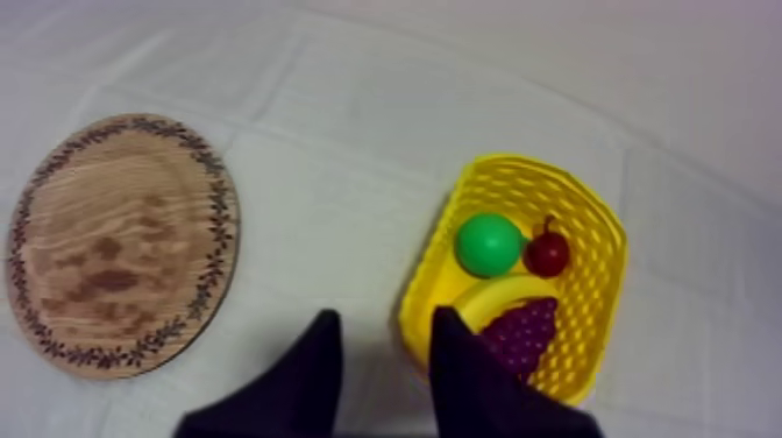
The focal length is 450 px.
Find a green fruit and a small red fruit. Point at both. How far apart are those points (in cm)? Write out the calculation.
Green fruit: pixel (489, 242), depth ≈ 42.1 cm
Small red fruit: pixel (548, 251), depth ≈ 44.1 cm
Gap across the image ≈ 6.7 cm
Depth gap = 44.1 − 42.1 = 2.0 cm
Distance = √(gap across the image² + depth gap²) = √(6.7² + 2.0²) = 7.0 cm
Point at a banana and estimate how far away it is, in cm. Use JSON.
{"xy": [509, 291], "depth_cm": 42.3}
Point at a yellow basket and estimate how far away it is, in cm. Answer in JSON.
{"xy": [531, 169], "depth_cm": 40.9}
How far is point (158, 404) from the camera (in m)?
0.364
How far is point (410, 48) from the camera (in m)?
0.563
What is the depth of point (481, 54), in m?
0.563
